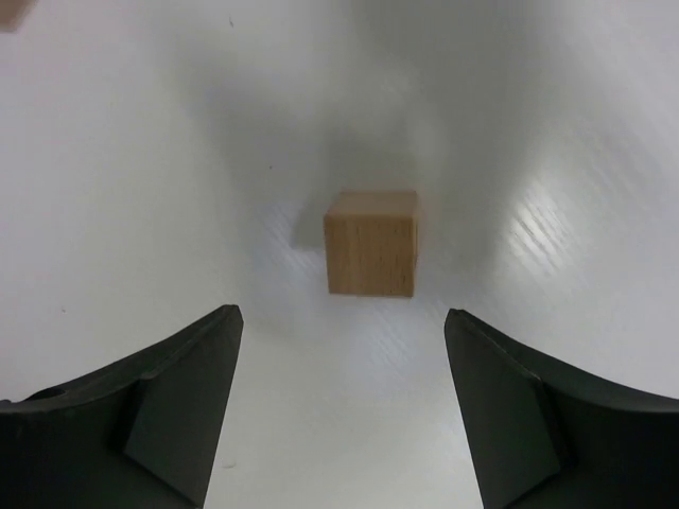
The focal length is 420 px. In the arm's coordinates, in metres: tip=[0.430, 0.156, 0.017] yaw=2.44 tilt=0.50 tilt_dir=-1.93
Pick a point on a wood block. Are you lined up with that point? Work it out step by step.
Wood block: at (371, 227)
Going straight down, the gripper lands at: (352, 285)
Gap right in the picture ~ 0.010 m
Gap up in the picture ~ 0.035 m
Picture right, in the arm's axes = (cos(yaw), sin(yaw)) = (cos(2.44), sin(2.44)) = (-0.764, 0.645)
Picture up, in the arm's axes = (-sin(yaw), cos(yaw)) = (-0.645, -0.764)
Move = gap right * picture right + gap up * picture up = 0.010 * (-0.764, 0.645) + 0.035 * (-0.645, -0.764) = (-0.030, -0.020) m
Goal = tip + move = (0.430, 0.156) + (-0.030, -0.020) = (0.400, 0.136) m
Distance to move = sqrt((-0.030)**2 + (-0.020)**2) = 0.036 m
Lined up (within 0.02 m)? 0.036 >= 0.02, so no
